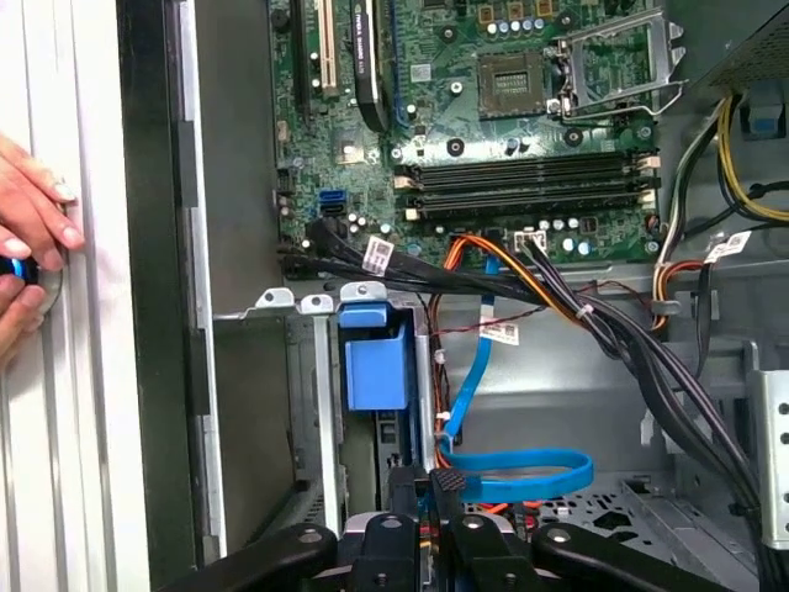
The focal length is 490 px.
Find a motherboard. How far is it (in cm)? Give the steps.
Position in the image: (425, 130)
Edges: (276, 131), (655, 131)
Size in pixels = 655 - 276 = 379 px
Actual size ≈ 24.3 cm
Depth = focal length * actual size / size in pixels = 490 * 24.3 / 379 = 31.4 cm
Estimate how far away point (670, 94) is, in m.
0.288
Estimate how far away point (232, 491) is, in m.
0.217
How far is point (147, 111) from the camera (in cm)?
17.4
